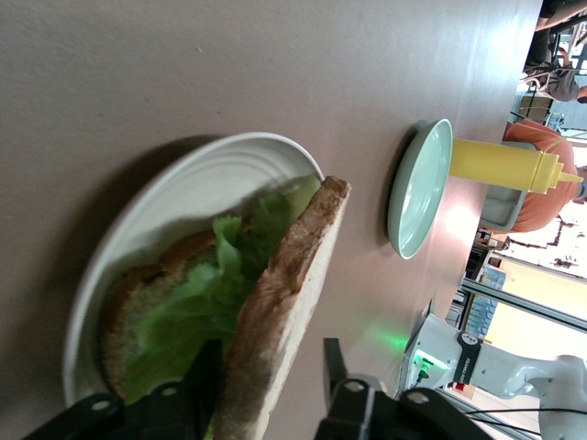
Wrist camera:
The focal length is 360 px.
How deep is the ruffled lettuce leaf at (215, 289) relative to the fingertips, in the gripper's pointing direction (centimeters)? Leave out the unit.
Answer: 3.2
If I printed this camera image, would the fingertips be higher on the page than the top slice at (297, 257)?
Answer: no
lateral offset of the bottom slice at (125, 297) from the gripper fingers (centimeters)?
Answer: 6.8 left
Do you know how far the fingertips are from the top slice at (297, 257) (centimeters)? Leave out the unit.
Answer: 4.9
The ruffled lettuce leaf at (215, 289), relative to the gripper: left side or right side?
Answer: left
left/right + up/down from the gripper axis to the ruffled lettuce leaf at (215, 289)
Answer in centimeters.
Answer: 3.4 left, 2.4 up
